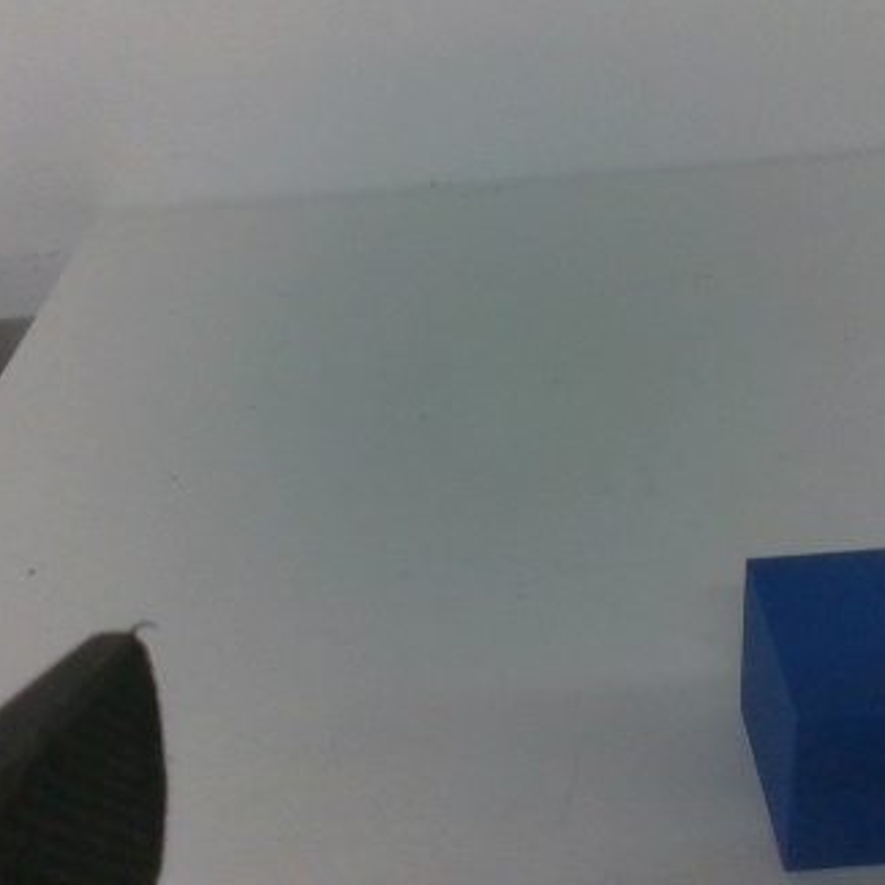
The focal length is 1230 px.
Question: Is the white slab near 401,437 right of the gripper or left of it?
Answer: Left.

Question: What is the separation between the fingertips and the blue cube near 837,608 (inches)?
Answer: 6.9 in.

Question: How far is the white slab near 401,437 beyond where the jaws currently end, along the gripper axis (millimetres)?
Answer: 308 mm.

